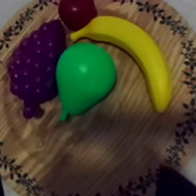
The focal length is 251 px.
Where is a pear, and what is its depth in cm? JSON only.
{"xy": [83, 78], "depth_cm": 25.0}
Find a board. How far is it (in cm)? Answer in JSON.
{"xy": [123, 155], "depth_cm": 27.2}
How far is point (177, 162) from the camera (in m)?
0.251
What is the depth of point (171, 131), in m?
0.262
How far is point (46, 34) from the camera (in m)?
0.283
